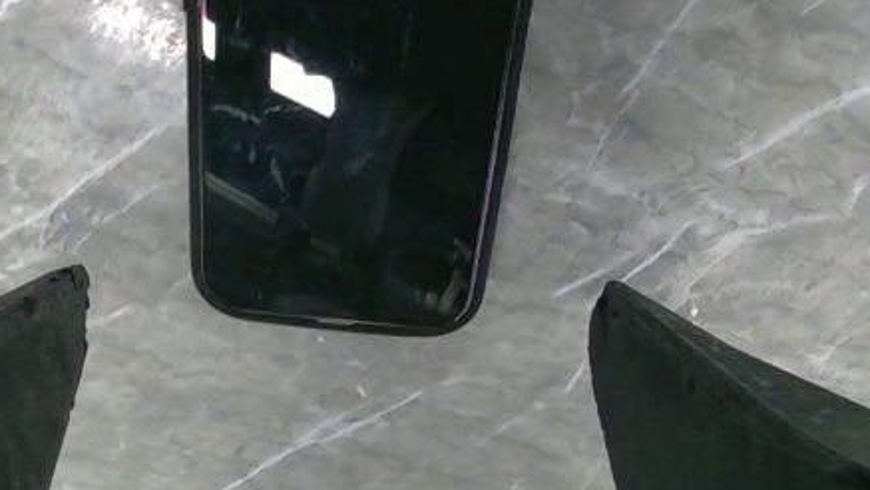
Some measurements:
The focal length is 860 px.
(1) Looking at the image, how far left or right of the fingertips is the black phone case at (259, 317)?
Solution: Laterally, the black phone case lies away from the gripper tips by 2.4 centimetres left.
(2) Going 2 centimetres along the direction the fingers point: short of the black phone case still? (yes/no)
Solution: yes
